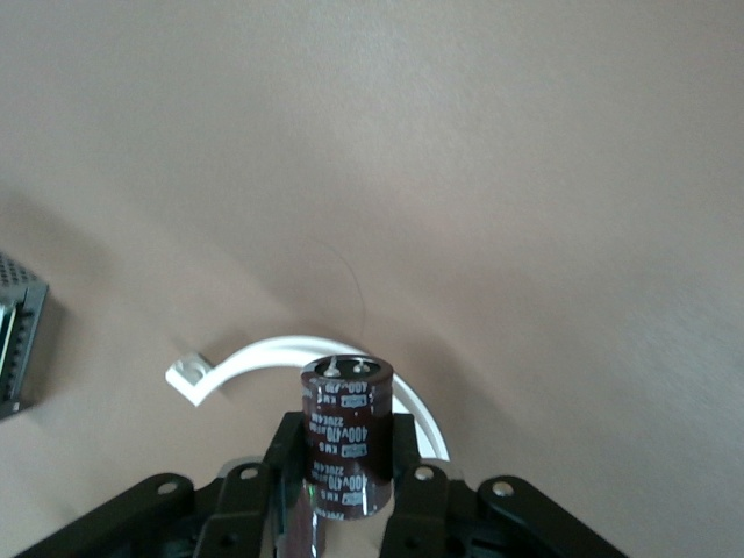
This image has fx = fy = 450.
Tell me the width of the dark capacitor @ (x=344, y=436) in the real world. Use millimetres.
29 mm.
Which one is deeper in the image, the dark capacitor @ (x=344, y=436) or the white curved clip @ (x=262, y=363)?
The white curved clip.
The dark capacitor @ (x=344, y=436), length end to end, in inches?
2.1 in.
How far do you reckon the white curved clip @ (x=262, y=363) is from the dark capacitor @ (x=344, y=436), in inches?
4.4 in.
